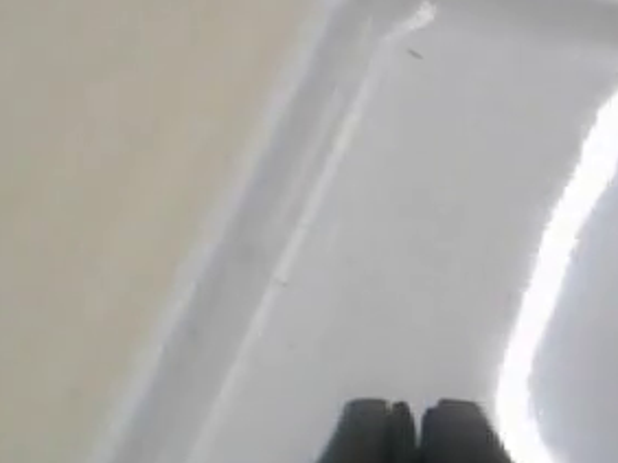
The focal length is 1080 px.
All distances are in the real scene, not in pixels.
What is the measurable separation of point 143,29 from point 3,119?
0.045 metres

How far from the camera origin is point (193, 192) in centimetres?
28.1

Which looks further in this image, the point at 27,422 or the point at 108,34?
the point at 108,34

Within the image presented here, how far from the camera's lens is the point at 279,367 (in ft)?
0.822

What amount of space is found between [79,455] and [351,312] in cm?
6.8

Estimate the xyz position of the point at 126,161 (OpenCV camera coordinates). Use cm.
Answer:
(-4.7, -1.8, 29.0)

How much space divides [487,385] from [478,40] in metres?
0.101

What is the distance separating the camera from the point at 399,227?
265mm

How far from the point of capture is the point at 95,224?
281 mm

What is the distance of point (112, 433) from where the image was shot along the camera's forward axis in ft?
0.804

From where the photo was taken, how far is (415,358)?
24.6cm

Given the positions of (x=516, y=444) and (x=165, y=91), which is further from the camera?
(x=165, y=91)

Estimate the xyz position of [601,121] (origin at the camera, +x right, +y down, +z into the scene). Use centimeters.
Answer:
(7.5, -2.8, 27.1)

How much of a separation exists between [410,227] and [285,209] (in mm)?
32

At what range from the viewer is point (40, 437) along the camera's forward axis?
25.3 centimetres

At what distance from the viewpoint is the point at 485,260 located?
0.256 m

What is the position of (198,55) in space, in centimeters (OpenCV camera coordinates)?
(-3.0, -4.9, 30.5)

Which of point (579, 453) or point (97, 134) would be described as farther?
point (97, 134)

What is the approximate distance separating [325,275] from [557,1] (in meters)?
0.103

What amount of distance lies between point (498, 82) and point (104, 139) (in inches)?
4.16

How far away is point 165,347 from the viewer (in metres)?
0.253
